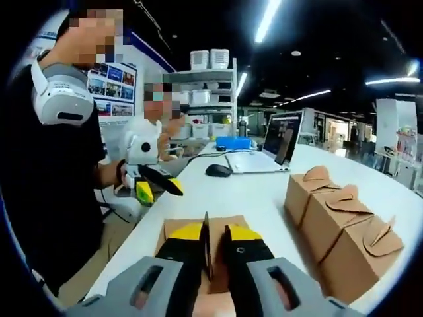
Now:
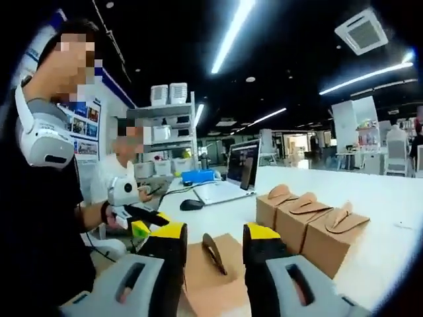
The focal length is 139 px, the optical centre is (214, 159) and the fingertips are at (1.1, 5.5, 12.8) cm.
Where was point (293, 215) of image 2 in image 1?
[329, 210]
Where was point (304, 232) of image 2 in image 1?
[336, 238]
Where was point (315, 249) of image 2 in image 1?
[339, 266]
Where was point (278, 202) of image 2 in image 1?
[314, 187]
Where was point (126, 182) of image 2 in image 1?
[144, 141]
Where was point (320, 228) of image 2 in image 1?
[356, 240]
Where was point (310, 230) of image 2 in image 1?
[344, 239]
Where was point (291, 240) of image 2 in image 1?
[319, 241]
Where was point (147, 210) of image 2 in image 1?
[161, 173]
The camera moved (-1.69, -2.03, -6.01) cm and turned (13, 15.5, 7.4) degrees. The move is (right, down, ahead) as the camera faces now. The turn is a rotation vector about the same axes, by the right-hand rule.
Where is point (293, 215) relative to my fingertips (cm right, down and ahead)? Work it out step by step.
In image 1: (329, 210)
Lens distortion: too large to triangulate
Depth by eye ~ 21.9 cm
Right of the camera ~ 15.0 cm
Down from the camera ~ 10.7 cm
Offset = (right, down, depth) - fingertips = (15.0, 10.7, 21.9) - (1.1, 5.5, 12.8) = (13.9, 5.2, 9.1) cm
Would the fingertips close on that exact spot? no
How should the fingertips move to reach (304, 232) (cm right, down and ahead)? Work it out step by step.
In image 1: (336, 238)
Lens distortion: too large to triangulate
Depth by eye ~ 17.9 cm
Right of the camera ~ 15.5 cm
Down from the camera ~ 12.7 cm
Offset = (right, down, depth) - fingertips = (15.5, 12.7, 17.9) - (1.1, 5.5, 12.8) = (14.4, 7.2, 5.1) cm
Would the fingertips close on that exact spot? no
